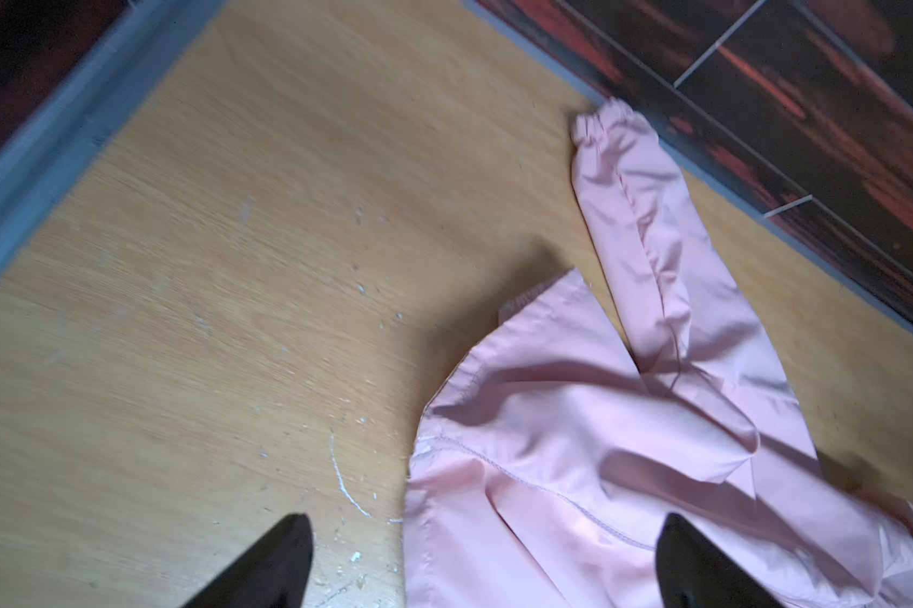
The fabric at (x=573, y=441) sits on which side of the fingers, left or right?
right
How far ahead of the fingertips is the fabric, measured along the gripper's pointing direction?
5.4 inches
